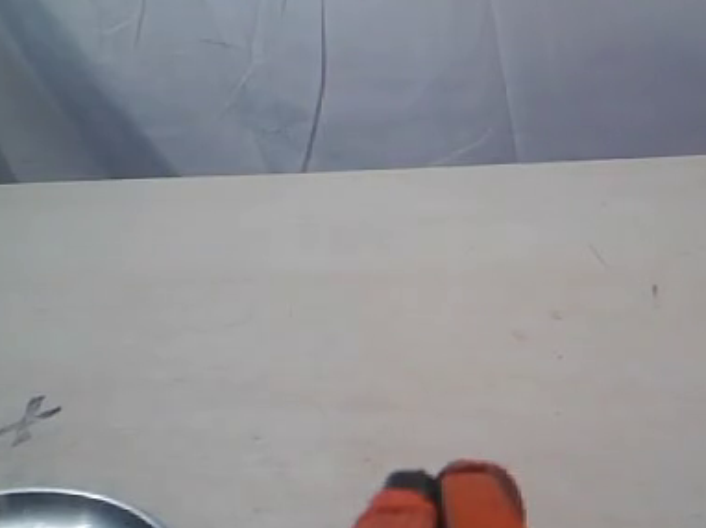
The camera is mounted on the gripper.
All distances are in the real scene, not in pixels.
The distance of point (542, 253) from point (15, 311) is about 14.8 inches.
From the look of it, point (472, 91) is 32.7 inches from the camera.
Looking at point (475, 442) and point (379, 283), the one further back is point (379, 283).
